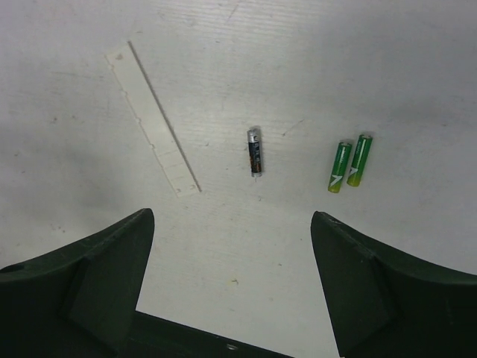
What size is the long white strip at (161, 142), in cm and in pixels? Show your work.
Physical span ≈ 14.6 cm
Opposite edges: (117, 50), (187, 195)
Span in the image = √((187 − 117)² + (195 − 50)²) = 161 px
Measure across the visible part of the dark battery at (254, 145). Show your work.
Physical span ≈ 4.3 cm
Opposite edges: (253, 128), (257, 176)
Span in the image = √((257 − 253)² + (176 − 128)²) = 48 px
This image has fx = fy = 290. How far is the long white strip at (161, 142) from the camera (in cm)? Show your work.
Depth = focal length × physical span ÷ span in the image = 290 × 14.6 ÷ 161 = 26.3 cm
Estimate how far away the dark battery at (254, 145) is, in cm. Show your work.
Depth = focal length × physical span ÷ span in the image = 290 × 4.3 ÷ 48 = 26.0 cm
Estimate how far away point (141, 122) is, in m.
0.277
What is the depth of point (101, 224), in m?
0.353
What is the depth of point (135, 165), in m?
0.302
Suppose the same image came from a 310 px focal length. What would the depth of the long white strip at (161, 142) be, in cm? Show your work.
Depth = focal length × physical span ÷ span in the image = 310 × 14.6 ÷ 161 = 28.1 cm
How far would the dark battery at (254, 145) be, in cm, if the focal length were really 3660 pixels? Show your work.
Depth = focal length × physical span ÷ span in the image = 3660 × 4.3 ÷ 48 = 327.9 cm
